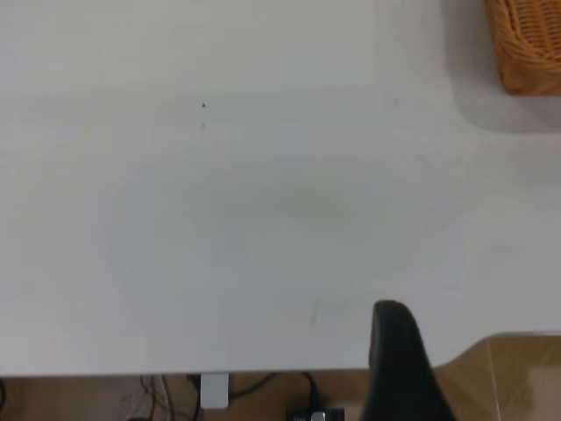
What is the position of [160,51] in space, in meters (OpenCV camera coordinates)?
(-0.118, -0.156, 0.509)

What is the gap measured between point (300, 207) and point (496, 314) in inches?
6.85

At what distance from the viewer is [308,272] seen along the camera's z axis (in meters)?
0.429

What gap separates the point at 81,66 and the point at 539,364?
3.890 feet

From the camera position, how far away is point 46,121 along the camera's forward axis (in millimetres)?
485

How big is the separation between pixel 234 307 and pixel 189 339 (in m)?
0.041

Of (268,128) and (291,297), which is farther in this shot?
(268,128)

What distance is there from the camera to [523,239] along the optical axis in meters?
0.435

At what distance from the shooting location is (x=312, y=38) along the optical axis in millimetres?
512

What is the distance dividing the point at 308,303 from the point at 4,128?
1.023 feet

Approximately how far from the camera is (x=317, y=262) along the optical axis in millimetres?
432

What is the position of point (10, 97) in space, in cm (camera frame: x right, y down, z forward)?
(-25.1, -10.9, 49.4)

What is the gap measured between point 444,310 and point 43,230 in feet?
1.083

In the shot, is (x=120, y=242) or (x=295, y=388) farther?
(x=295, y=388)

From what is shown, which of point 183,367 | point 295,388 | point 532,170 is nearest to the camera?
point 183,367

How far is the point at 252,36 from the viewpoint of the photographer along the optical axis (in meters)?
0.513

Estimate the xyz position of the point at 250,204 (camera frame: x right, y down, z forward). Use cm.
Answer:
(-3.1, -1.0, 45.2)

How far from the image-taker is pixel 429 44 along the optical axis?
0.506 meters

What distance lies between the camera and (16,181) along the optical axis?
1.523 ft

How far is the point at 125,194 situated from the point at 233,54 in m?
0.166

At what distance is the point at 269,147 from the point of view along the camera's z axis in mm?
471

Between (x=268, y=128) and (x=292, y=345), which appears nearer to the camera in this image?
(x=292, y=345)

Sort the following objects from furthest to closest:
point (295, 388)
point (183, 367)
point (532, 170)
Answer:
point (295, 388) → point (532, 170) → point (183, 367)
